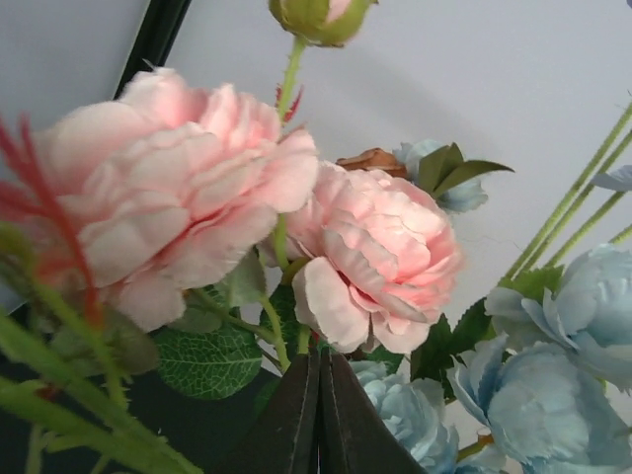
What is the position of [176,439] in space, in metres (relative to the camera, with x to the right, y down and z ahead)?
(-0.168, 0.238, 0.457)

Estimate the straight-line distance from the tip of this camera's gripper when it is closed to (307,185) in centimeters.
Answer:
4.8

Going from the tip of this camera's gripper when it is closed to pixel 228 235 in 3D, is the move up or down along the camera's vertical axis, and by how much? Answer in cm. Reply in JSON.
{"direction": "up", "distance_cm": 3.4}

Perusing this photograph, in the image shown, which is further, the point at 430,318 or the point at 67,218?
the point at 430,318

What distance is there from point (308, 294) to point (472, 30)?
44.7 centimetres

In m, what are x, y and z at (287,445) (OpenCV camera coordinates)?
(-0.004, 0.030, 0.056)

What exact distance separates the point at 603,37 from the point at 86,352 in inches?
22.15

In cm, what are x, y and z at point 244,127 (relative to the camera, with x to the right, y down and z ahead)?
(-1.8, -2.7, 9.3)

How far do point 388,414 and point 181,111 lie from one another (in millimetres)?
141

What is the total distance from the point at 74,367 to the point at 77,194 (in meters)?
0.038

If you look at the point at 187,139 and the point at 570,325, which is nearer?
the point at 187,139

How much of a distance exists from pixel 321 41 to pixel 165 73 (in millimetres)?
44

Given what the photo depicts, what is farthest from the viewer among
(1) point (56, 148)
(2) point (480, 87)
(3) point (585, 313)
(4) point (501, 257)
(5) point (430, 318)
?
(4) point (501, 257)

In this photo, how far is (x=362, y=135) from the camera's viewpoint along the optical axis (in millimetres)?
493

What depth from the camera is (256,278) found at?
12.0 centimetres

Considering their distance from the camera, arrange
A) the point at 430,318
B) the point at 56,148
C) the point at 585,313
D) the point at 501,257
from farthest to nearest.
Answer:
the point at 501,257 → the point at 585,313 → the point at 430,318 → the point at 56,148

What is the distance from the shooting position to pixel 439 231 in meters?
0.128

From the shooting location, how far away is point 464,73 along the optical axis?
0.456 metres

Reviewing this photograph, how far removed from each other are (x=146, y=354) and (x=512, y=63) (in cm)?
50.1

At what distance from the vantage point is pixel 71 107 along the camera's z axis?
39.1 cm

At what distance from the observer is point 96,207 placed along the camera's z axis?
0.076 metres

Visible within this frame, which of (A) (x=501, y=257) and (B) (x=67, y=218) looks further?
(A) (x=501, y=257)

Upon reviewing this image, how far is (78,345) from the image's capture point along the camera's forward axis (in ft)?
0.274

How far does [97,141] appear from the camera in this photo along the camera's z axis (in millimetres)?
77

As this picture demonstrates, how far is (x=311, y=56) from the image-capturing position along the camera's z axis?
0.461 m

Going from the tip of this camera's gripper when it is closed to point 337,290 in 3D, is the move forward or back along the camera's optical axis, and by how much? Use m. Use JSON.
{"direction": "forward", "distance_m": 0.026}

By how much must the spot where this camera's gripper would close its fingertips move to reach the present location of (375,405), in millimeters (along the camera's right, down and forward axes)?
(24, 38, 70)
